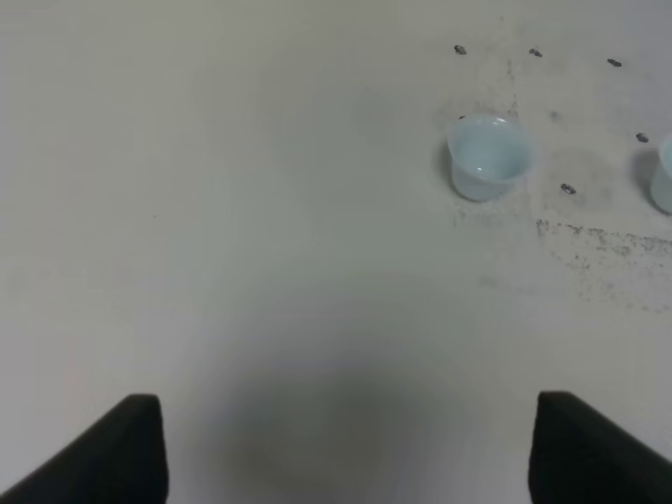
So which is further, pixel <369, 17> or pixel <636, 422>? Pixel <369, 17>
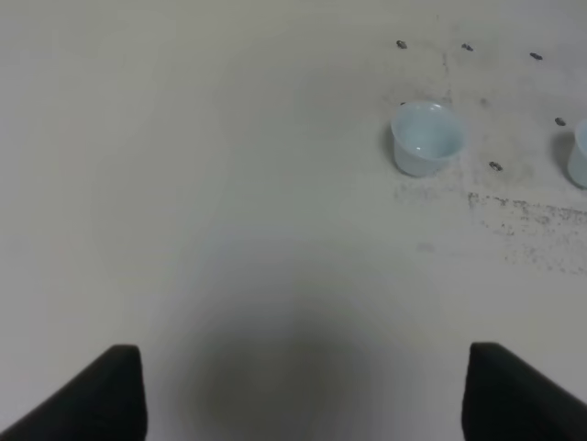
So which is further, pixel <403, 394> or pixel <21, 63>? Pixel <21, 63>
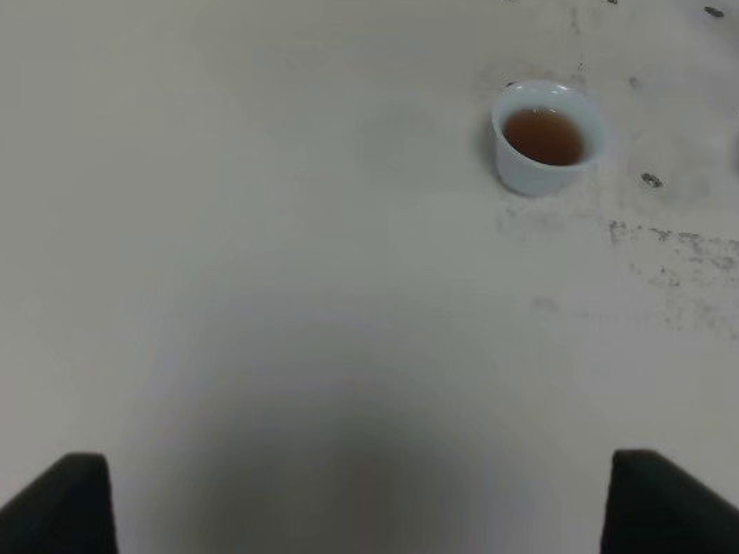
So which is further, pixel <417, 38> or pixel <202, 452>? Pixel <417, 38>
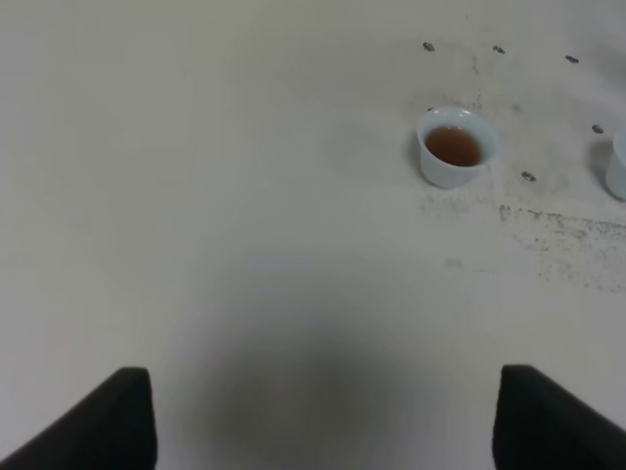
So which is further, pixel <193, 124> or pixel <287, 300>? Pixel <193, 124>
